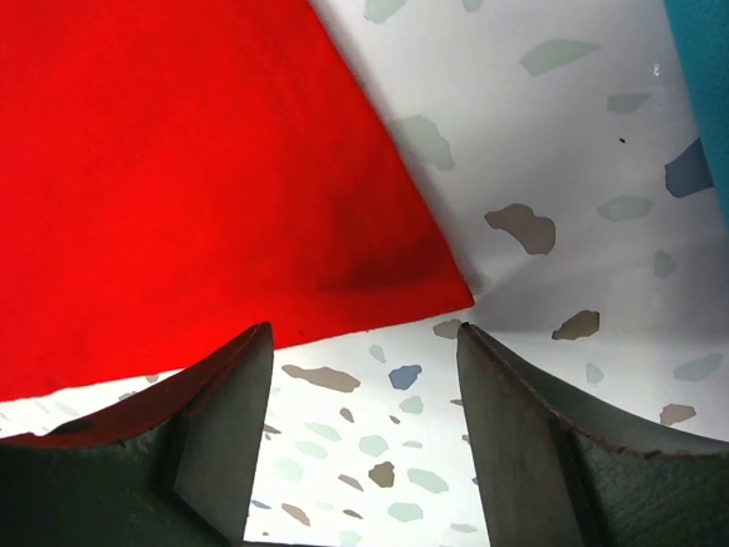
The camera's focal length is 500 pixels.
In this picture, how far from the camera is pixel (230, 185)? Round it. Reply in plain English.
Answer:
I'd say 15 centimetres.
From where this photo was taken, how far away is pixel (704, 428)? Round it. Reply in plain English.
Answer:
Approximately 15 centimetres.
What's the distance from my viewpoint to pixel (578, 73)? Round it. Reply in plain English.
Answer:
Around 11 centimetres.
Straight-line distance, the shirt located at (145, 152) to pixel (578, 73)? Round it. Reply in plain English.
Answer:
Roughly 12 centimetres in a straight line.
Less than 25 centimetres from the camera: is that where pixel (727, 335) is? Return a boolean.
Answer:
True
